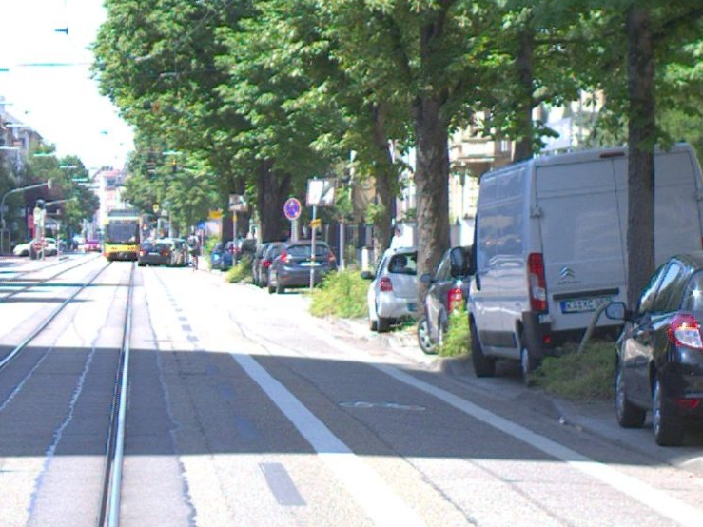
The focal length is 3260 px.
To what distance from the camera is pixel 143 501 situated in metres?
18.4

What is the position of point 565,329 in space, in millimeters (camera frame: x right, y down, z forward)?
(2217, 683, 34002)

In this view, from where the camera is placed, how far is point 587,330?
112ft

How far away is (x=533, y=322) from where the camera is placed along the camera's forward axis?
36.3m

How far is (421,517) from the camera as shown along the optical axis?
58.2ft

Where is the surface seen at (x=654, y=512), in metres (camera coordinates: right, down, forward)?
(1.76, 1.43, 19.02)

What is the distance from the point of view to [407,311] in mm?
55172

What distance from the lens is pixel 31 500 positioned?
59.3 feet

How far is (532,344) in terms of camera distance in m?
36.4

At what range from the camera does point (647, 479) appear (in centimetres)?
2167

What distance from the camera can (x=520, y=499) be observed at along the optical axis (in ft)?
63.7
